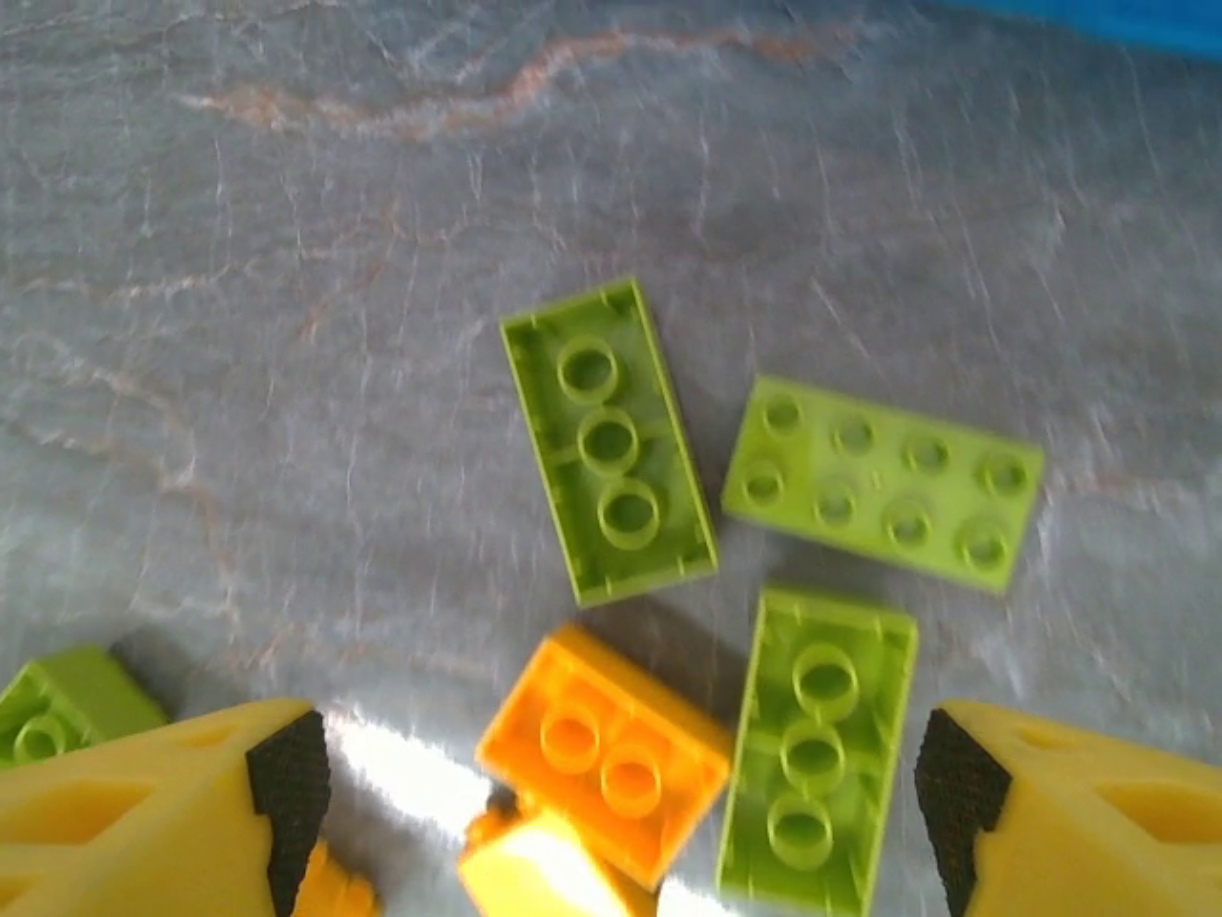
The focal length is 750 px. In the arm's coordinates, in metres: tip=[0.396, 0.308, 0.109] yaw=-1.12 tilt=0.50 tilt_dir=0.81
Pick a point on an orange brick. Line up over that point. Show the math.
Orange brick: pixel (596, 740)
Spot straight below the gripper: (689, 605)
Offset right in the picture: about -0.018 m
Offset up in the picture: about -0.026 m
Picture right, in the arm's axes = (cos(yaw), sin(yaw)) = (cos(-1.12), sin(-1.12)) = (0.436, -0.900)
Picture up, in the arm's axes = (-sin(yaw), cos(yaw)) = (0.900, 0.436)
Move = offset right * picture right + offset up * picture up = -0.018 * (0.436, -0.900) + (-0.026) * (0.900, 0.436) = (-0.031, 0.005) m
New position = tip + move = (0.396, 0.308) + (-0.031, 0.005) = (0.365, 0.313) m
Length of the move = sqrt((-0.031)^2 + 0.005^2) = 0.031 m
Lined up before the move (within 0.02 m)? 0.031 >= 0.02, so no
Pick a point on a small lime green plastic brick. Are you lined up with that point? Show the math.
Small lime green plastic brick: pixel (821, 726)
Spot straight below the gripper: (689, 605)
Offset right in the picture: about 0.030 m
Offset up in the picture: about -0.021 m
Picture right, in the arm's axes = (cos(yaw), sin(yaw)) = (cos(-1.12), sin(-1.12)) = (0.436, -0.900)
Picture up, in the arm's axes = (-sin(yaw), cos(yaw)) = (0.900, 0.436)
Move = offset right * picture right + offset up * picture up = 0.030 * (0.436, -0.900) + (-0.021) * (0.900, 0.436) = (-0.006, -0.036) m
New position = tip + move = (0.396, 0.308) + (-0.006, -0.036) = (0.390, 0.272) m
Length of the move = sqrt((-0.006)^2 + (-0.036)^2) = 0.036 m
Lined up (within 0.02 m)? 0.036 >= 0.02, so no
